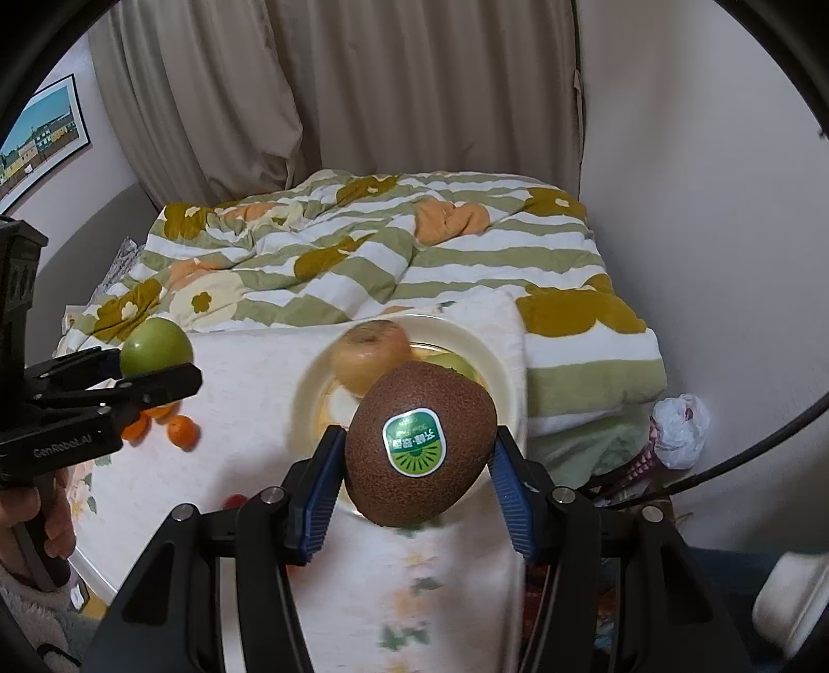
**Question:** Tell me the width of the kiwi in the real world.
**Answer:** It's about 1.8 inches across.

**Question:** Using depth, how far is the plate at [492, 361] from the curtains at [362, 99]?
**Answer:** I'd say 50.7 inches.

